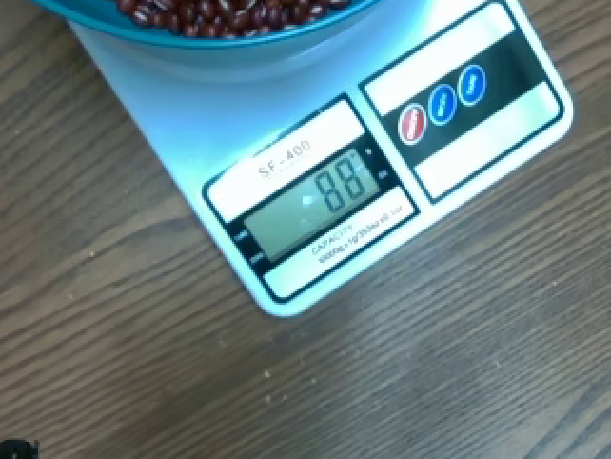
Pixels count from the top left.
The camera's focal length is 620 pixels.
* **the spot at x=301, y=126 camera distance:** 24.3 cm
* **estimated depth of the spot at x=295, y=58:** 24.2 cm
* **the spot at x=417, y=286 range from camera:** 26.1 cm
